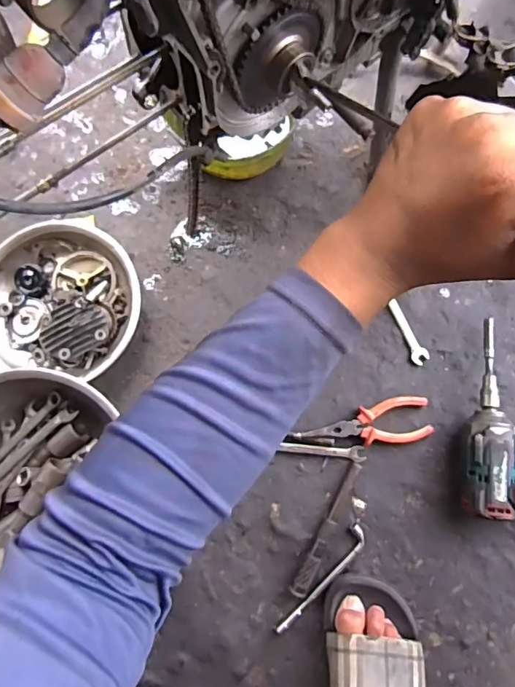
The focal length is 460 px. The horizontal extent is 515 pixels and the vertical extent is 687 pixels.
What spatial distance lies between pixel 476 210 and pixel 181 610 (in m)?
0.576

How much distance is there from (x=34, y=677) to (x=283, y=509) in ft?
1.343

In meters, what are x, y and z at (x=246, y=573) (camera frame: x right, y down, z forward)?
(-0.012, 0.281, 0.579)

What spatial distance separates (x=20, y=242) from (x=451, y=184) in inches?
22.84

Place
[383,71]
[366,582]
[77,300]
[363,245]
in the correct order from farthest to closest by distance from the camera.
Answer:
[77,300] > [366,582] > [383,71] > [363,245]

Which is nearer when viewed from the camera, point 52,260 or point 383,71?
point 383,71

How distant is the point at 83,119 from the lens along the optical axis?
2.165 feet

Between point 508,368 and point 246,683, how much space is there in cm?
49.6

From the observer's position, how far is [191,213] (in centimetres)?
47.6

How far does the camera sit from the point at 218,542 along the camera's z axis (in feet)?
1.919

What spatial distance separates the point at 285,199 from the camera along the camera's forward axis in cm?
62.4

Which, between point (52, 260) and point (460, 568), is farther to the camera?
point (52, 260)

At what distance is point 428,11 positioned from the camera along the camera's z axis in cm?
38.6

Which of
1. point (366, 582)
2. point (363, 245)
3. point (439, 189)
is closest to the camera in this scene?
point (439, 189)

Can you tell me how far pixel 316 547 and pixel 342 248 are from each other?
1.448 feet

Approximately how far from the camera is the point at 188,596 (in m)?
0.582

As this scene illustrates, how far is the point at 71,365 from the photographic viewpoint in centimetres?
61.8

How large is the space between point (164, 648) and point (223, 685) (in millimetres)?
81

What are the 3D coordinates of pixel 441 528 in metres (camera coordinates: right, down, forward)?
(0.228, 0.227, 0.568)

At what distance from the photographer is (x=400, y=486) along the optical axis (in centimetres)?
57.5

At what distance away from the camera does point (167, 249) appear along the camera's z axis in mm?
631

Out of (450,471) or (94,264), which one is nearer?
(450,471)

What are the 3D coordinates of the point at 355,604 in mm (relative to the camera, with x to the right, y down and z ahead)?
(116, 308, 555)
